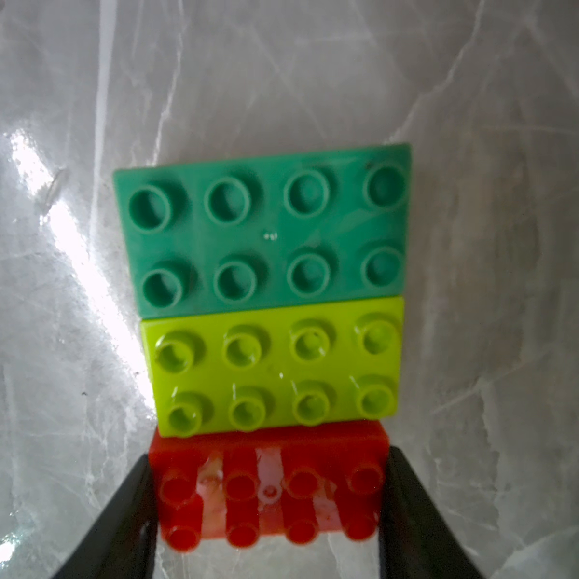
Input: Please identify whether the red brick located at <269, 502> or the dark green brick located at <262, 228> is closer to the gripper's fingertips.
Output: The red brick.
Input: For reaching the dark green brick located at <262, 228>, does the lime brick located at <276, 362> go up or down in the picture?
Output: Up.
